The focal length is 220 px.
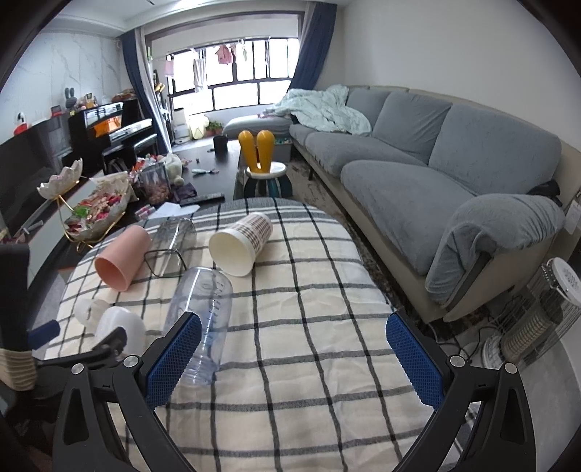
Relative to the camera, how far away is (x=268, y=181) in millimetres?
1339

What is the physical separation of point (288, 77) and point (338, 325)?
4.681 m

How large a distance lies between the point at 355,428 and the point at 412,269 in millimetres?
576

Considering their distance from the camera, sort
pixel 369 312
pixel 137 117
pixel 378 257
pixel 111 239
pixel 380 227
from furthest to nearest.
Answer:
pixel 137 117 > pixel 378 257 > pixel 380 227 > pixel 111 239 > pixel 369 312

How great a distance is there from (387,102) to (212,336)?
1.965 meters

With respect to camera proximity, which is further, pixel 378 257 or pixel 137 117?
pixel 137 117

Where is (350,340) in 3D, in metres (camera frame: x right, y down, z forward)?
(0.065, 0.104, 0.239)

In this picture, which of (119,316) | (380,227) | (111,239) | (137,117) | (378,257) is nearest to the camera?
(119,316)

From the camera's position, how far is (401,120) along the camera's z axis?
1258mm

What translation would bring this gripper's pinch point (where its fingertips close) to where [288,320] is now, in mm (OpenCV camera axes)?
(-8, 49, 134)

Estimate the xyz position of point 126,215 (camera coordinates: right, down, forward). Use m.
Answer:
(-0.593, -0.123, 0.622)

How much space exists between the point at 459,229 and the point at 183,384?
0.531 meters

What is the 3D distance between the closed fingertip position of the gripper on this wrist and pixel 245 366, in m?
0.136

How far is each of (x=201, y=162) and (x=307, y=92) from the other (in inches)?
72.32

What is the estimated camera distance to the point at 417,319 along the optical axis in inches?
29.08

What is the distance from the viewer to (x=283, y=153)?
6.962 ft

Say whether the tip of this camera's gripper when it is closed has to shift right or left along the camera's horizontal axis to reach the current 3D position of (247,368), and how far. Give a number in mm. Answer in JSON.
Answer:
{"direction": "left", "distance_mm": 52}

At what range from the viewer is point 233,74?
3125 millimetres

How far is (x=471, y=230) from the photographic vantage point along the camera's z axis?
339mm

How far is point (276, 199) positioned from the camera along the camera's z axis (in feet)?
1.615

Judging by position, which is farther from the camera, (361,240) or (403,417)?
(361,240)

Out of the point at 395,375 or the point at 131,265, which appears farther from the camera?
the point at 131,265

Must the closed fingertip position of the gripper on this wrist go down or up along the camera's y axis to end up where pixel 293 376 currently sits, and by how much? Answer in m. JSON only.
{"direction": "down", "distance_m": 0.096}

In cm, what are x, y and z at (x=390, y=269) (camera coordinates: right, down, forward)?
(35.9, 7.4, 77.9)

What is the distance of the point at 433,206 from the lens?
0.634 metres

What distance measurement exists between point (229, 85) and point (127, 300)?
452.1 centimetres

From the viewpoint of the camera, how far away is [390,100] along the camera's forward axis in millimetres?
1374
